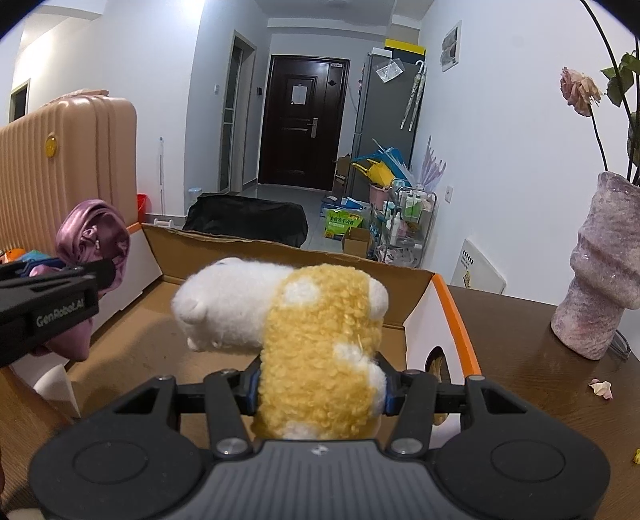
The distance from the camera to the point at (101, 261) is 15.9 centimeters.
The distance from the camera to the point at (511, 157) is 85.8 centimeters.
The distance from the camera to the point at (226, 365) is 23.2 centimeters.
